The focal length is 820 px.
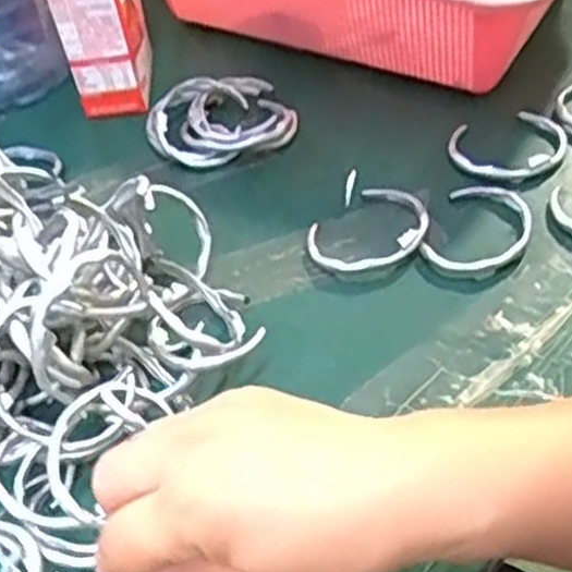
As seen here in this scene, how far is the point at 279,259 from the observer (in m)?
0.446

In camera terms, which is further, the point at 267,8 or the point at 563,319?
the point at 267,8

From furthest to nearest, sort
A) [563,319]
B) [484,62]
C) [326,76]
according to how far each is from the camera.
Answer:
1. [326,76]
2. [484,62]
3. [563,319]

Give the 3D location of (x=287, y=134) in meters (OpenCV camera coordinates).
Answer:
(0.001, -0.088, 0.507)

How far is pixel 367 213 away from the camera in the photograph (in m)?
0.461

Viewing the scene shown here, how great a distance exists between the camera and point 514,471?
26.0cm

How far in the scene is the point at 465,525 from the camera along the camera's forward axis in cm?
24.9

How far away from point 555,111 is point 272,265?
0.197 metres

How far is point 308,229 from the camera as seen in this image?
1.502 ft

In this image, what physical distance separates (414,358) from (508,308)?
0.057 meters

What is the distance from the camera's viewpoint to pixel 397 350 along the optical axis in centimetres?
39.3

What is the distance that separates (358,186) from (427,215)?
0.159ft

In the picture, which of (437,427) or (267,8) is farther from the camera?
(267,8)

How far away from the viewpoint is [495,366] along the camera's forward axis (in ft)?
1.268

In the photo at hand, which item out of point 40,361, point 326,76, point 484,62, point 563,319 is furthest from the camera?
point 326,76

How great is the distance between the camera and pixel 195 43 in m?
0.588

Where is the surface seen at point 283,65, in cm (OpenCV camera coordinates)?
(-0.1, -14.0, 55.6)

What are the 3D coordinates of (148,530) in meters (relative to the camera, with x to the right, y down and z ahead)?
(-0.043, 0.076, 0.250)

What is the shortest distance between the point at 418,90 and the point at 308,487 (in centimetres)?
35.4

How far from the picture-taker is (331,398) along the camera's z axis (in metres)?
0.384

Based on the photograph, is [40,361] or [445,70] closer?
[40,361]

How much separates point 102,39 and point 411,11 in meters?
0.180

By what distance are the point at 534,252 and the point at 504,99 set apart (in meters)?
0.125
